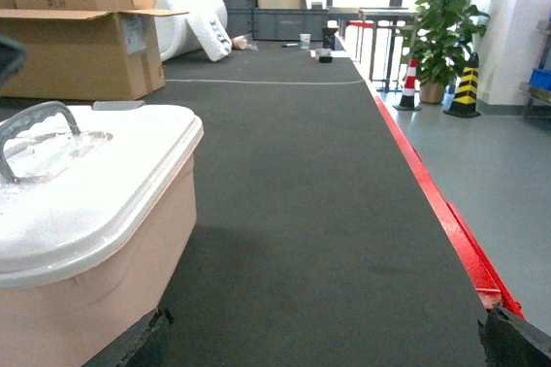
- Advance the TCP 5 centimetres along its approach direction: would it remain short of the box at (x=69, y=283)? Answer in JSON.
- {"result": true}
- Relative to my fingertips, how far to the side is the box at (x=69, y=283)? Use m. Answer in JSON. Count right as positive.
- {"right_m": -0.158}
